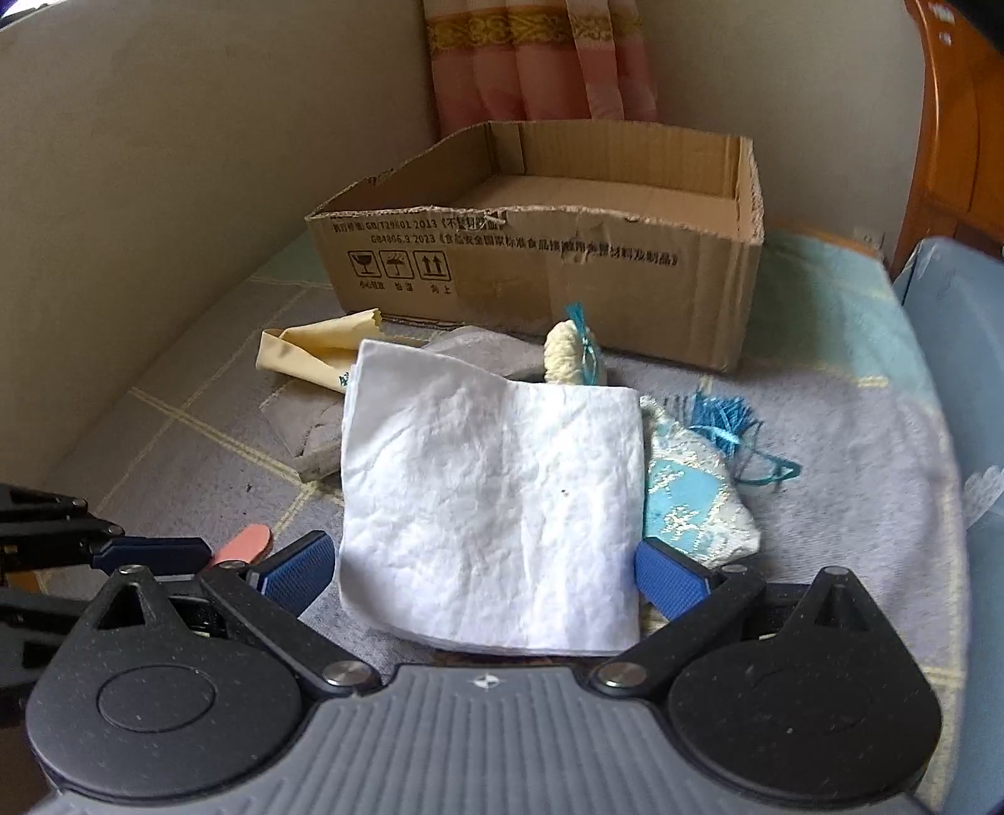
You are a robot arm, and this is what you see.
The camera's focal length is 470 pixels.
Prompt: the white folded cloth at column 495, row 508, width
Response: 10 cm

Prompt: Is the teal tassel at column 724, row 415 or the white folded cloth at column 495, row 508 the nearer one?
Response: The white folded cloth is nearer.

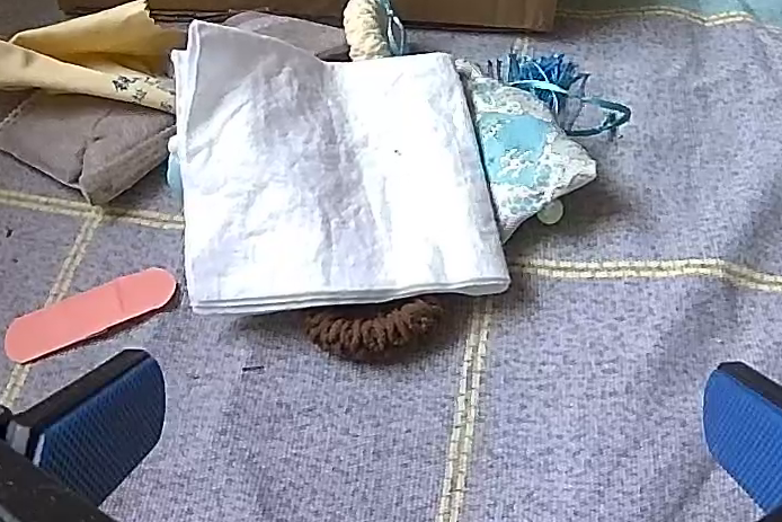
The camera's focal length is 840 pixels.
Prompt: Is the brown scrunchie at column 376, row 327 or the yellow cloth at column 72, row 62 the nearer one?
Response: The brown scrunchie is nearer.

